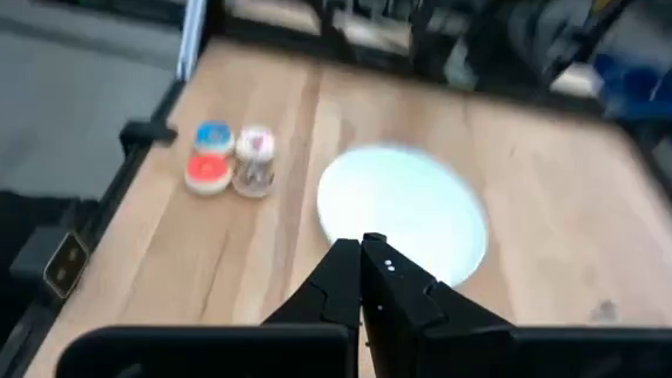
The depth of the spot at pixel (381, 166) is 47.2 centimetres.
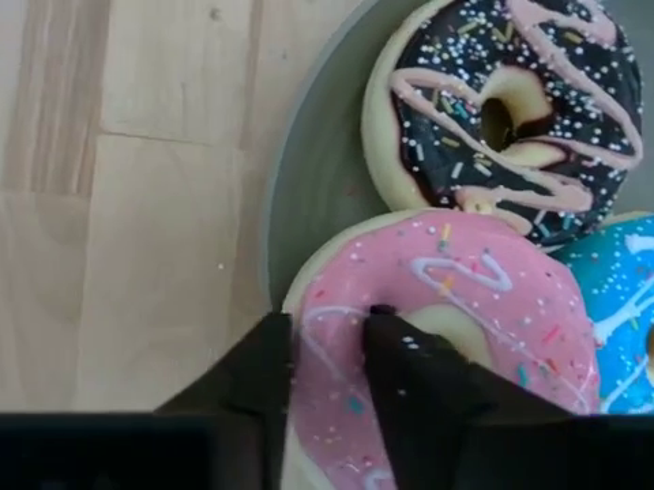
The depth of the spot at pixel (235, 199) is 14.3 centimetres.
